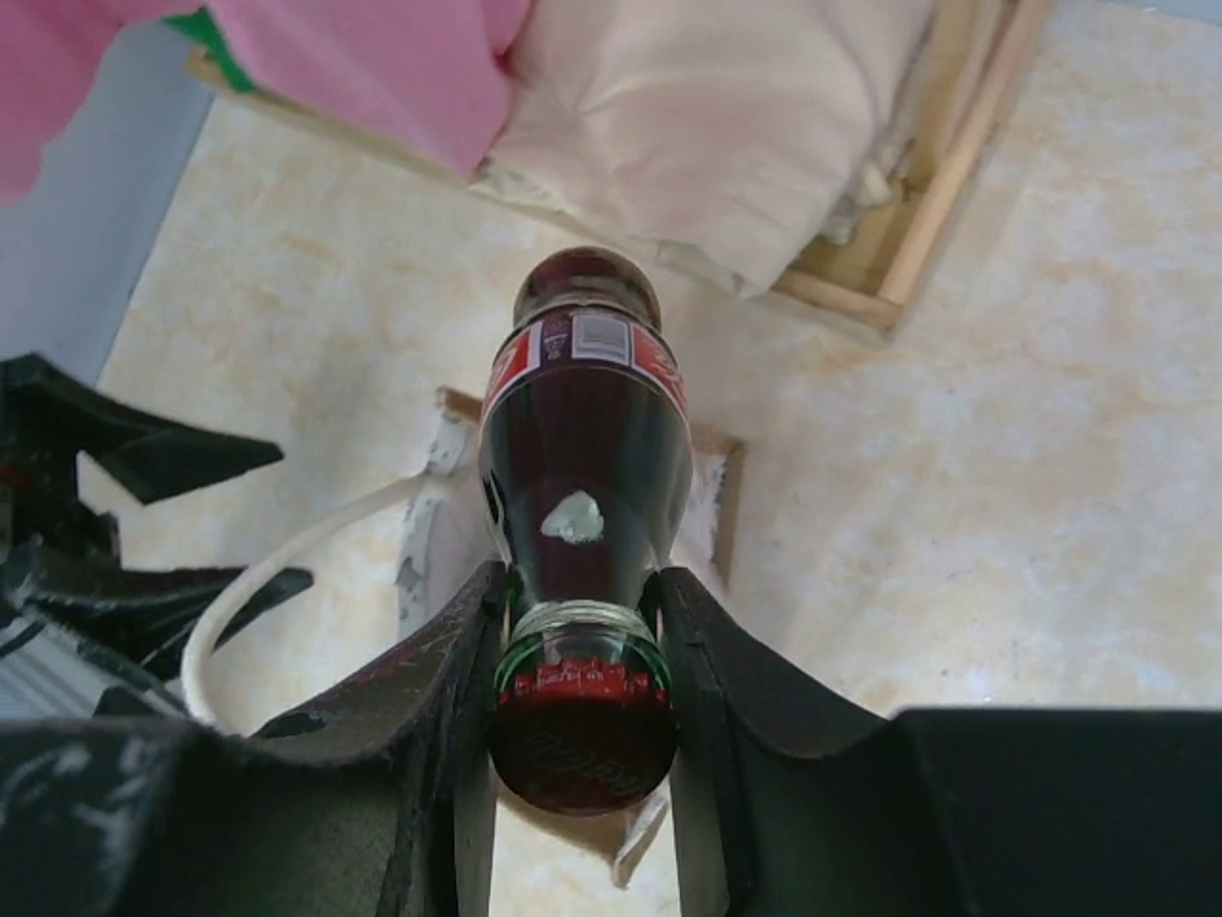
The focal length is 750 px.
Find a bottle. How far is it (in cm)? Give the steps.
Position in the image: (583, 428)
Opposite edges: (495, 531), (676, 531)
Span in the image = 676 − 495 = 181 px
True span ≈ 3.9 cm
Distance = focal length × true span ÷ span in the image = 750 × 3.9 ÷ 181 = 16.2 cm
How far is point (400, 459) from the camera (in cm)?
55.3
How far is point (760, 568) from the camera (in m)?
0.47
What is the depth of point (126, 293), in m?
0.66
